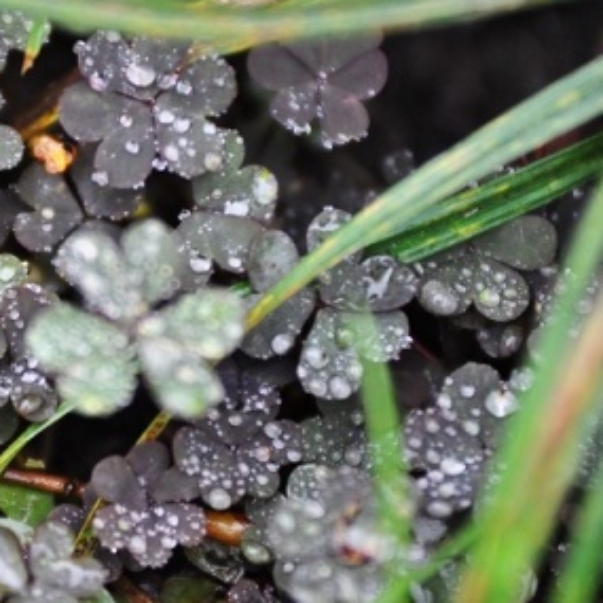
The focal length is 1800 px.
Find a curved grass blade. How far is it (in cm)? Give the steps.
Position in the image: (386, 449)
Endpoints: (367, 320), (400, 542)
Apparent size = √((400 − 367)² + (542 − 320)²) = 224 px
Actual size ≈ 2.4 cm
Depth = focal length × actual size ÷ apparent size = 1800 × 2.4 ÷ 224 = 19.3 cm
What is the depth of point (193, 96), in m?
0.204
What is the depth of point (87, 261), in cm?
19.3
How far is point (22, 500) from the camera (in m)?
0.209
